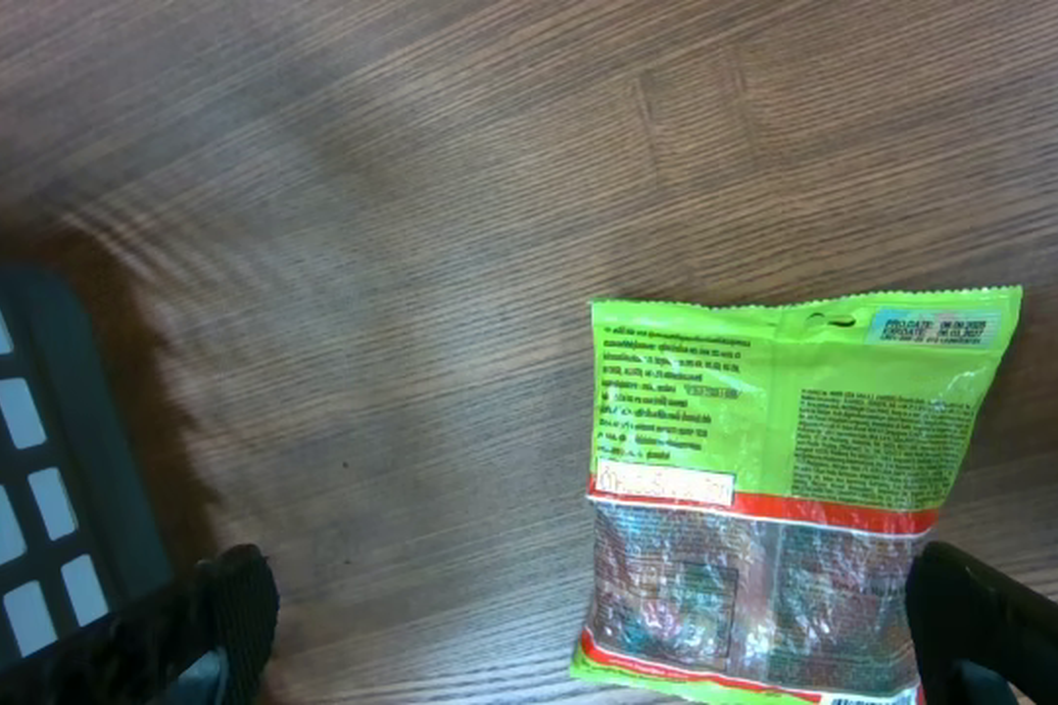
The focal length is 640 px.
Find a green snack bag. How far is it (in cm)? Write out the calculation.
Location: (782, 420)
Opposite edges: (590, 480), (943, 499)
Size in pixels = sqrt((943 - 590)**2 + (499 - 480)**2) = 354 px
True size ~ 12.2 cm
Distance = focal length * true size / size in pixels = 640 * 12.2 / 354 = 22.1 cm
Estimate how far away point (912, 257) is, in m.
0.23
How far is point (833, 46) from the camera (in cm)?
23.0
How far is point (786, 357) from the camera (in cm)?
22.0
